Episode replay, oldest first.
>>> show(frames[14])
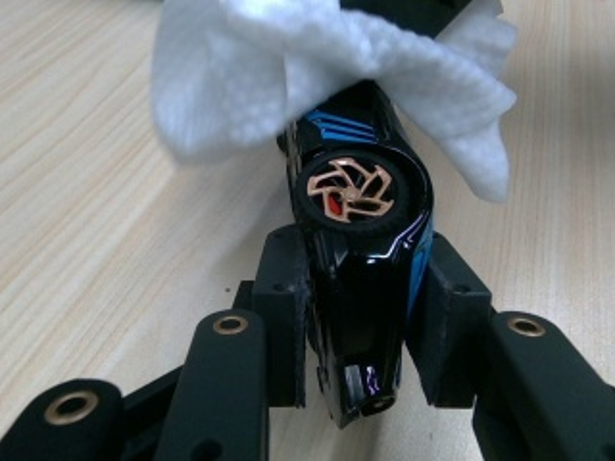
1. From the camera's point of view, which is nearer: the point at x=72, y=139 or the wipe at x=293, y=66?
The wipe at x=293, y=66
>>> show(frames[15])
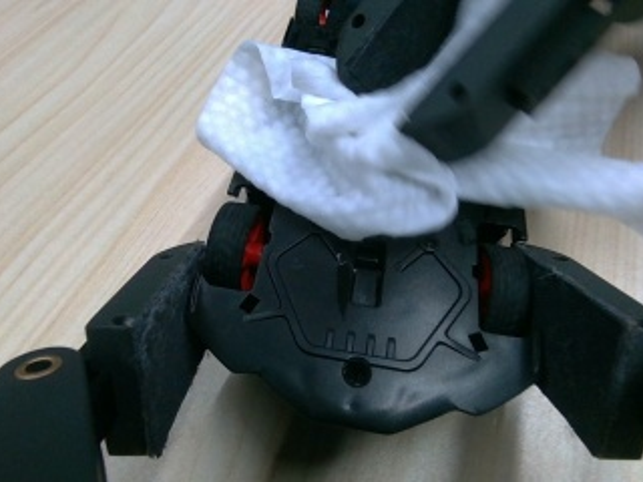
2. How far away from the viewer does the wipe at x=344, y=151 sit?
Approximately 8.4 cm
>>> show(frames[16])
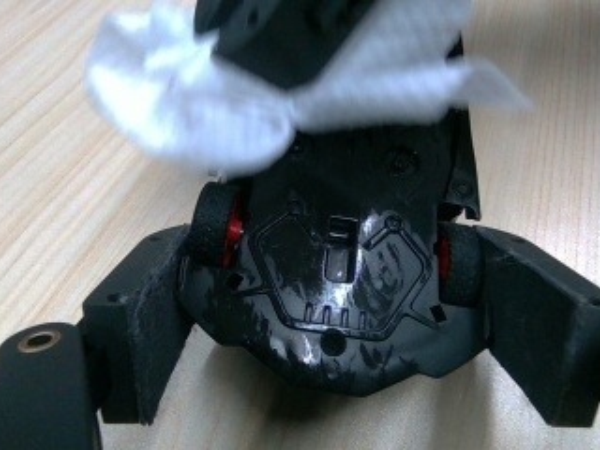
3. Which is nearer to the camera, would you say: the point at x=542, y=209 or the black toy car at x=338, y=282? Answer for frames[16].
The black toy car at x=338, y=282
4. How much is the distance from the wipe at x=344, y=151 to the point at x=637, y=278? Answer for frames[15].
Approximately 9.6 cm
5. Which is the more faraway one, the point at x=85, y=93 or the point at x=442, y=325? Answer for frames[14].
The point at x=85, y=93
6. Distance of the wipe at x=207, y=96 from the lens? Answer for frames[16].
Approximately 8.6 cm
